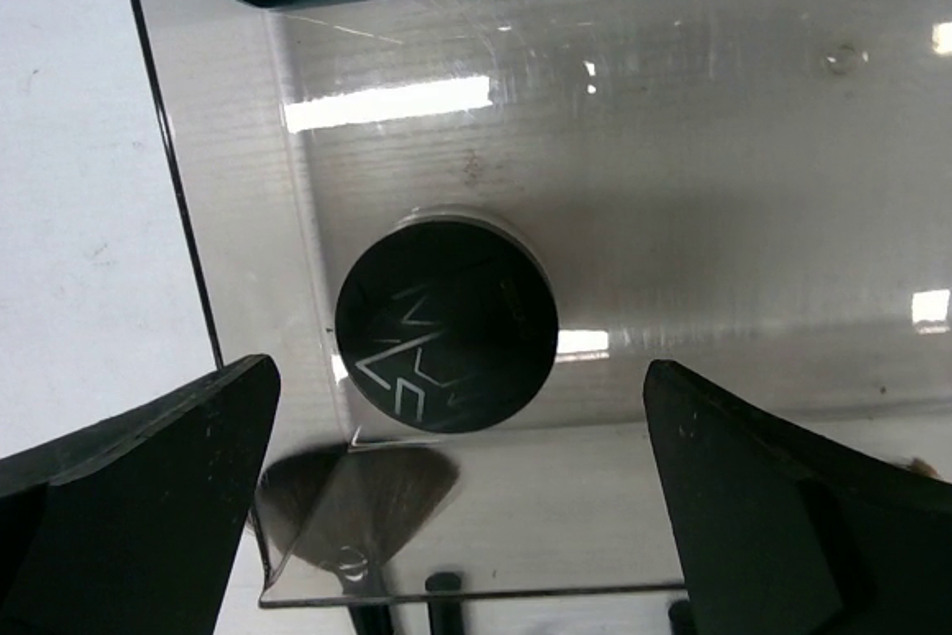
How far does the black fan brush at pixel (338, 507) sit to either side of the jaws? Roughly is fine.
left: 5 centimeters
